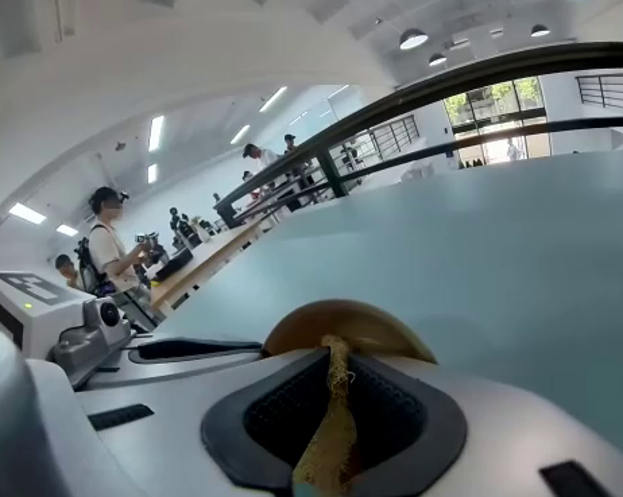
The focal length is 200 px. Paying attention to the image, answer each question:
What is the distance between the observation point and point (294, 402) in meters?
0.073

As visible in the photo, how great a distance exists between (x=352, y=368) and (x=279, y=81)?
3.771 m

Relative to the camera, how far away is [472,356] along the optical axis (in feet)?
0.385

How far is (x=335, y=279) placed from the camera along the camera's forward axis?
0.311 m

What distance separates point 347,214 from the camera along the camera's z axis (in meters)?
0.536

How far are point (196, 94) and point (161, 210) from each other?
4010 mm

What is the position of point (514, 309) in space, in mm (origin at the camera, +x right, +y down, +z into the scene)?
(173, 54, 121)

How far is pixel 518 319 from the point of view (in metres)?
0.113

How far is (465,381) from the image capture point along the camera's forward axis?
0.181ft

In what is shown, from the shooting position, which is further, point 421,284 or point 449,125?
point 449,125

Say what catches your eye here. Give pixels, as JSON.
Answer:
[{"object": "bowl", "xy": [353, 321]}]

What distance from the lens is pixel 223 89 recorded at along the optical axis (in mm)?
2145

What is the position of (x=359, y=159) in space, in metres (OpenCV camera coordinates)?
(0.995, -1.919, 4.069)

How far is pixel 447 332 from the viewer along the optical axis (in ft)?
0.485

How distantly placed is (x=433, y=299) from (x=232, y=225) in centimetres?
208.0

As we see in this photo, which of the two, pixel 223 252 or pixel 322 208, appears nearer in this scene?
pixel 322 208

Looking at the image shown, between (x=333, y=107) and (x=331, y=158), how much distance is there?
16.862 feet

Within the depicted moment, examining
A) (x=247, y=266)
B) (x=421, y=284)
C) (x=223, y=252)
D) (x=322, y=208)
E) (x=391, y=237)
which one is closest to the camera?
(x=421, y=284)
